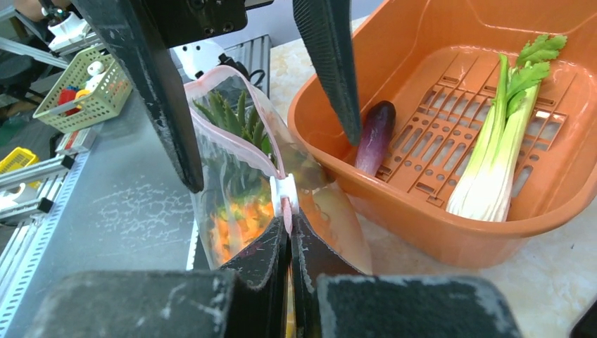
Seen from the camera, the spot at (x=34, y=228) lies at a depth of 64.0 cm.
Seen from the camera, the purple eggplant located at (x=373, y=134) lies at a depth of 42.6 cm.
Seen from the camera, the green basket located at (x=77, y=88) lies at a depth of 84.4 cm.
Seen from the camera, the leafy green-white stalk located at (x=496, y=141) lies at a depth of 36.3 cm.
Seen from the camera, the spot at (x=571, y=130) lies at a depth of 37.5 cm.
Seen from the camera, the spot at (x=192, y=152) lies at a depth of 11.2 cm.
